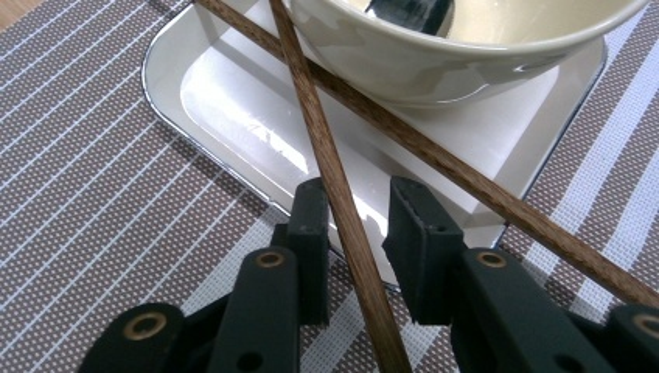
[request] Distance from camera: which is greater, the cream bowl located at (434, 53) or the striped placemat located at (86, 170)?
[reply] The striped placemat, by depth.
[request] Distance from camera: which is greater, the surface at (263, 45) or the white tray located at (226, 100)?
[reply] The white tray located at (226, 100), by depth.
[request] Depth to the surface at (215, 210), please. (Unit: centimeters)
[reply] Approximately 13.4 cm.
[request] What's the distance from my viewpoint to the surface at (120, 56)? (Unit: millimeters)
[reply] The depth is 153 mm.
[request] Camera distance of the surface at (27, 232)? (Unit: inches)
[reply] Roughly 5.1 in from the viewpoint.
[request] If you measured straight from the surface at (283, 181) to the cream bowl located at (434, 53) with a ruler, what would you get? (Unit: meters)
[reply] Estimated: 0.077 m.
